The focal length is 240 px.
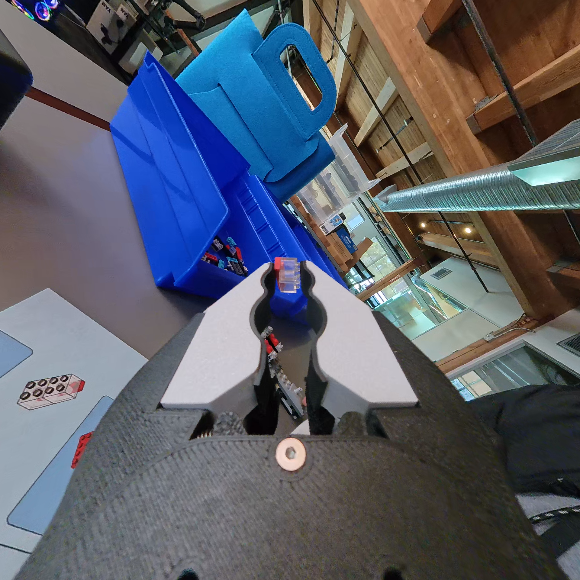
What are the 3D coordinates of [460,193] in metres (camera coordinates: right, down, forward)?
(2.056, -1.164, 2.934)

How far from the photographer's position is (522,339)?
3659mm

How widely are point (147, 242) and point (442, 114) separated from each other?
416.9cm

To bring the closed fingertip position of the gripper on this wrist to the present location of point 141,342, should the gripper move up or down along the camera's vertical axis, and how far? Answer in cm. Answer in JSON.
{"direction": "down", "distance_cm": 5.4}

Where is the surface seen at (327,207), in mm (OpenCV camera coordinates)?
(264, -575, 1706)

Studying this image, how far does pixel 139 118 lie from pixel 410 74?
405.1 cm

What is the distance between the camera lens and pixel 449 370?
158.62 inches

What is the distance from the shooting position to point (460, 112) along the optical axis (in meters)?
3.08

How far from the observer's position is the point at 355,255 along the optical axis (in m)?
1.93

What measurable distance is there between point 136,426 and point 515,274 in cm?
487.4

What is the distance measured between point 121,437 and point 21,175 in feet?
0.74

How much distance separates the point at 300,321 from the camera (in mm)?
459

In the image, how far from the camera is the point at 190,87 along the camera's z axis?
49.5 centimetres

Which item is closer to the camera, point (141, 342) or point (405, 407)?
point (405, 407)

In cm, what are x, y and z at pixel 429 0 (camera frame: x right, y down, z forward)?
(160.4, -334.3, 280.7)

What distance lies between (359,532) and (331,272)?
2.043 ft

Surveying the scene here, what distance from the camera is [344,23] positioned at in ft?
13.28

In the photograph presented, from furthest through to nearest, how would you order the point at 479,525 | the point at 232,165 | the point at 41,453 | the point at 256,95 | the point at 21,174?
the point at 256,95, the point at 232,165, the point at 21,174, the point at 41,453, the point at 479,525

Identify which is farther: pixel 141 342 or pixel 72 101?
pixel 72 101

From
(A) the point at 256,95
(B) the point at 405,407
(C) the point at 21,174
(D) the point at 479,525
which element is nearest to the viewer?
(D) the point at 479,525

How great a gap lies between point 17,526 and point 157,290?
6.26 inches

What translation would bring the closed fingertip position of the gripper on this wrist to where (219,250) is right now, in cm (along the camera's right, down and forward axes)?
(-10.5, -4.2, 20.7)

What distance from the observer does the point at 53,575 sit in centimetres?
3.8

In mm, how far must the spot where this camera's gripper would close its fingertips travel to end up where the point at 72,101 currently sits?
351

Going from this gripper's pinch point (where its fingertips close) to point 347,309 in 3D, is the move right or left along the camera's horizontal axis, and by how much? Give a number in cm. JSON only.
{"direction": "right", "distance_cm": 2.2}

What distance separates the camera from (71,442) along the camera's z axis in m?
0.11
